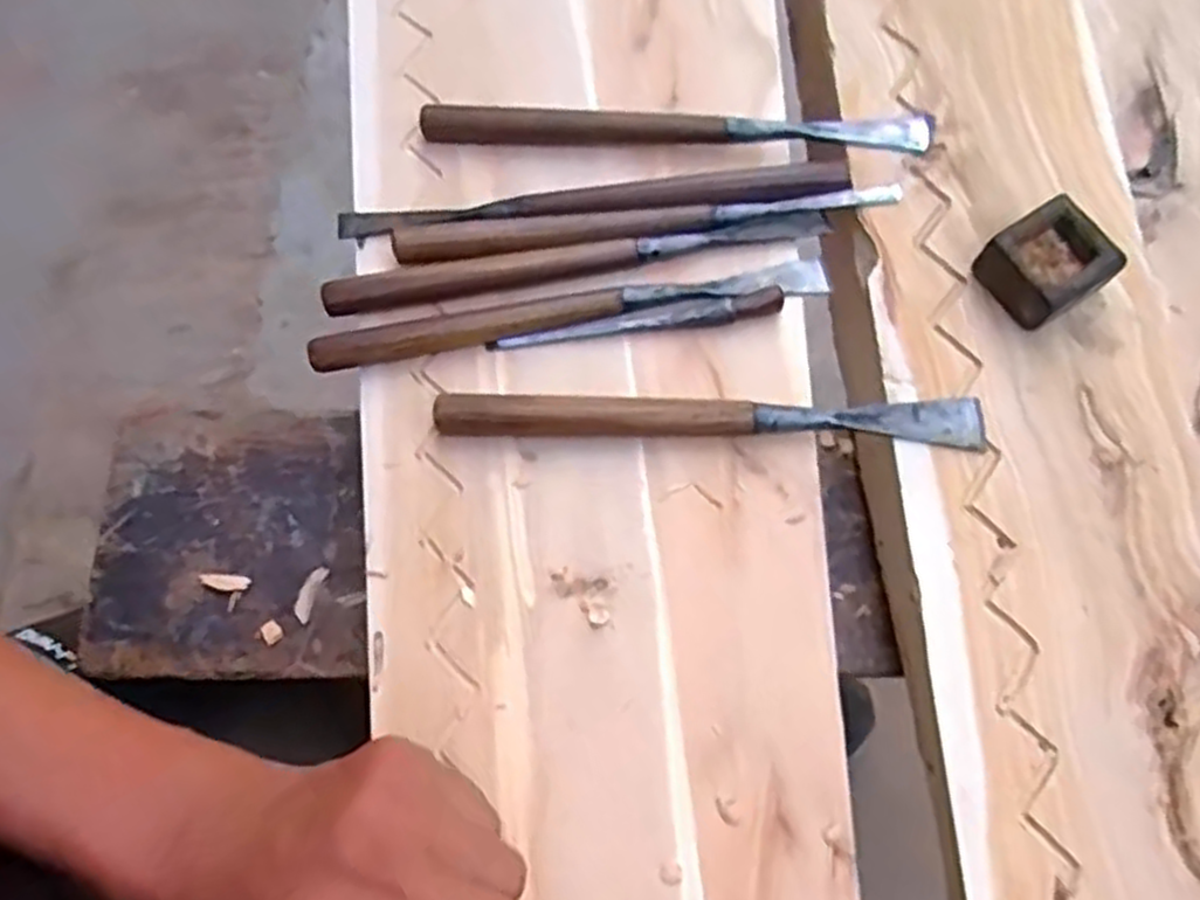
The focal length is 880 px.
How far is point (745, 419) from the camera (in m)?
0.394
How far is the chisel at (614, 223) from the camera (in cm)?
43.6
